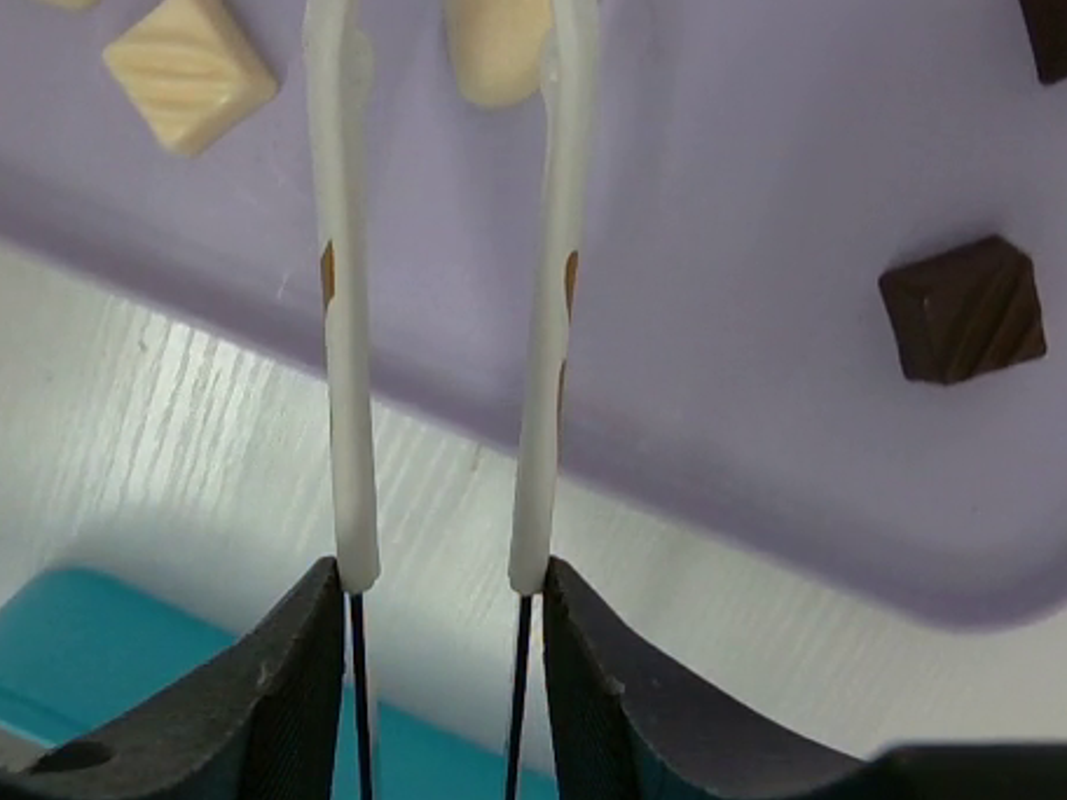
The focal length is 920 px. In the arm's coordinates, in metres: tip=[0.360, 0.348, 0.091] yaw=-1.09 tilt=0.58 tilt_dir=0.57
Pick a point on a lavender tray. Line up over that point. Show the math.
Lavender tray: at (827, 113)
Going straight down, the gripper lands at: (460, 443)
Offset right in the image ≈ 0.079 m
Offset up in the image ≈ 0.074 m
Image right, in the arm's axes = (cos(yaw), sin(yaw)) = (cos(-1.09), sin(-1.09)) = (0.462, -0.887)
Image up, in the arm's axes = (-sin(yaw), cos(yaw)) = (0.887, 0.462)
Move = offset right · image right + offset up · image up = 0.079 · (0.462, -0.887) + 0.074 · (0.887, 0.462) = (0.102, -0.036) m
New position = tip + move = (0.360, 0.348) + (0.102, -0.036) = (0.462, 0.312) m
Distance to move = √(0.102² + (-0.036)²) = 0.108 m
Lined up already (within 0.02 m)? 0.108 ≥ 0.02, so no
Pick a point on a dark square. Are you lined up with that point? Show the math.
Dark square: at (962, 305)
Going straight down, the gripper lands at: (460, 443)
Offset right in the image ≈ 0.106 m
Offset up in the image ≈ 0.035 m
Image right, in the arm's axes = (cos(yaw), sin(yaw)) = (cos(-1.09), sin(-1.09)) = (0.462, -0.887)
Image up, in the arm's axes = (-sin(yaw), cos(yaw)) = (0.887, 0.462)
Move = offset right · image right + offset up · image up = 0.106 · (0.462, -0.887) + 0.035 · (0.887, 0.462) = (0.080, -0.078) m
New position = tip + move = (0.360, 0.348) + (0.080, -0.078) = (0.440, 0.270) m
Distance to move = √(0.080² + (-0.078)²) = 0.112 m
Lined up (within 0.02 m)? 0.112 ≥ 0.02, so no
